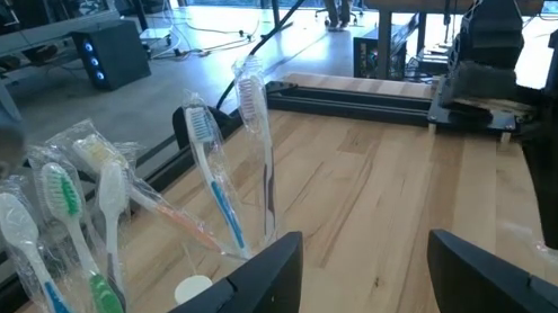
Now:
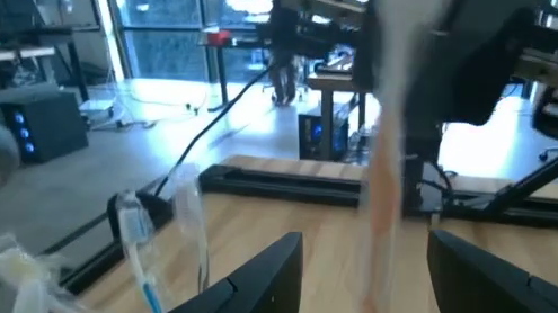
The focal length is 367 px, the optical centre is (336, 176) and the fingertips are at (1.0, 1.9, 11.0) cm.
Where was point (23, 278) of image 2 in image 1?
[104, 162]
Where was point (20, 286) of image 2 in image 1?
[102, 169]
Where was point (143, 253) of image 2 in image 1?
[211, 153]
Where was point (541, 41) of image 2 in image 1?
out of view
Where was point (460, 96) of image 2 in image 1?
out of view
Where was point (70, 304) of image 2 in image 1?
[149, 193]
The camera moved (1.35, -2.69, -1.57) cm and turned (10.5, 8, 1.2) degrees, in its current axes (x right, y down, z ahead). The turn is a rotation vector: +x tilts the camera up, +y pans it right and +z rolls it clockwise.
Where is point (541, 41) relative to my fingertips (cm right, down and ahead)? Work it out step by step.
Same point in image 1: out of view, so can't triangulate
Estimated depth ~ 16.5 cm
Right of the camera ~ 9.4 cm
Down from the camera ~ -6.2 cm
Offset = (right, down, depth) - fingertips = (9.4, -6.2, 16.5) - (1.0, 1.9, 11.0) = (8.4, -8.1, 5.5) cm
Between the fingers? no
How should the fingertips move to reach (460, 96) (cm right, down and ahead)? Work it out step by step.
Same point in image 1: out of view, so can't triangulate
Estimated depth ~ 16.4 cm
Right of the camera = (x - centre x) * depth / focal length = (460 - 336) * 16.4 / 367 = 5.5 cm
Down from the camera = (y - centre y) * depth / focal length = (96 - 176) * 16.4 / 367 = -3.6 cm
Offset = (right, down, depth) - fingertips = (5.5, -3.6, 16.4) - (1.0, 1.9, 11.0) = (4.5, -5.5, 5.4) cm
Between the fingers? no
